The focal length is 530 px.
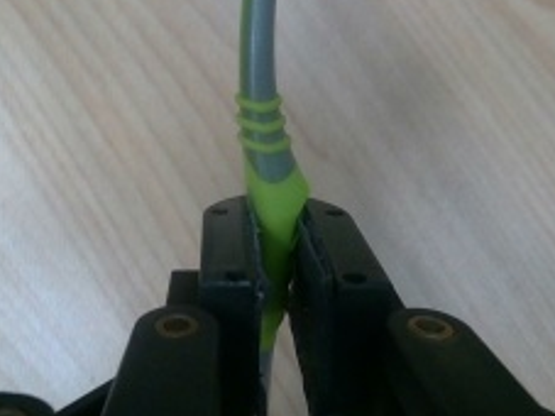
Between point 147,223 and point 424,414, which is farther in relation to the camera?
point 147,223

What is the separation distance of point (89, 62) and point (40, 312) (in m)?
0.08

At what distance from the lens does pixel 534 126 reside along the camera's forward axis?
7.36 inches

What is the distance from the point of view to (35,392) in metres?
0.16

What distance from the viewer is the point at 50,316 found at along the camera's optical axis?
0.16 meters

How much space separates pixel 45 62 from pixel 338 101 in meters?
0.09

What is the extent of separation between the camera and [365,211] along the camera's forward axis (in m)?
0.18

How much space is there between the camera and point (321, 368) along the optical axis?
80 mm

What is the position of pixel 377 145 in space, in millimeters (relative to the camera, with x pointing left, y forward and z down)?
(-32, 178, -20)

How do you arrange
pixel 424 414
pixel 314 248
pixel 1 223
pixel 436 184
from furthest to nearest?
pixel 436 184, pixel 1 223, pixel 314 248, pixel 424 414

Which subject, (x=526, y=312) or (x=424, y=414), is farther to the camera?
(x=526, y=312)

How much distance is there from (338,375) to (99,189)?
0.11 metres

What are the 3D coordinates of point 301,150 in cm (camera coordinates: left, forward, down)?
(-0.7, 17.4, -1.8)

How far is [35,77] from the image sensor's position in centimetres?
16.1

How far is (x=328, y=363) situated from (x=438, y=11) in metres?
0.14

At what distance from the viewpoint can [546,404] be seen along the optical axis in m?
0.18

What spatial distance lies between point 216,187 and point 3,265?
71 mm

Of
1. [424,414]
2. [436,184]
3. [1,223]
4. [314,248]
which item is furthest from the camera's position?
[436,184]

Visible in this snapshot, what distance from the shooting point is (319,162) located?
6.86 inches

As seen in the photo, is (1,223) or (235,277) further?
(1,223)

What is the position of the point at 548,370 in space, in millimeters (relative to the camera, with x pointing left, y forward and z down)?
(-89, 185, 54)

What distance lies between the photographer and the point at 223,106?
0.17m
